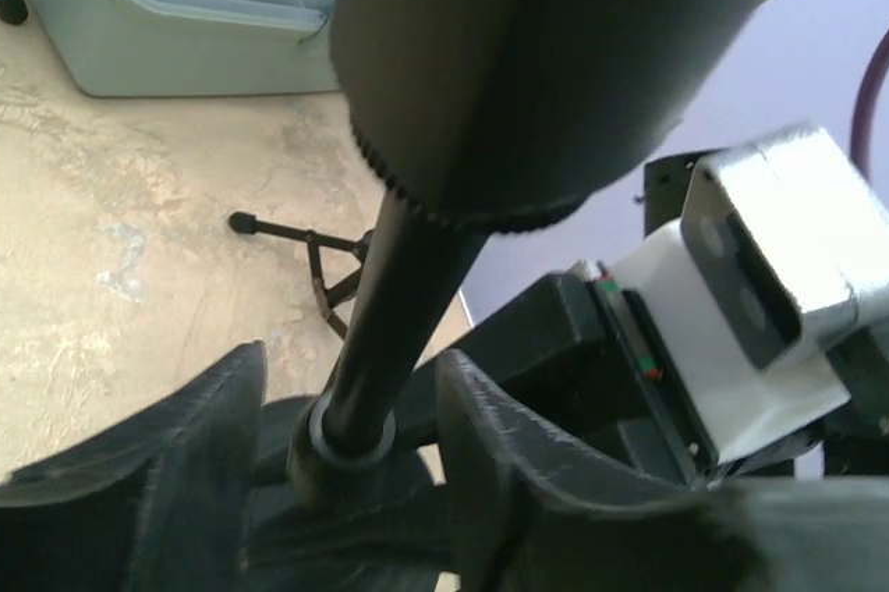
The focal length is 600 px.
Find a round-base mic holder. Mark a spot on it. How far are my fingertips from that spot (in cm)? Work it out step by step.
Where the fingertips would meet: at (349, 360), depth ≈ 14.8 cm
Round-base mic holder: at (336, 479), depth ≈ 12.2 cm
Forward = object depth - fingertip depth = 12.2 - 14.8 = -2.6 cm
Right of the fingertips ≈ -0.2 cm
Down from the fingertips ≈ 2.0 cm
Total distance = √(forward² + right² + down²) = √((-2.6)² + (-0.2)² + 2.0²) = 3.3 cm
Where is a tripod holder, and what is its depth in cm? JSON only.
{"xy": [336, 293], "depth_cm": 46.5}
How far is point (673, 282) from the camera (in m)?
0.156
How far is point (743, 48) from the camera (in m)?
0.517
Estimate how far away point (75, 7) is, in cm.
38.8
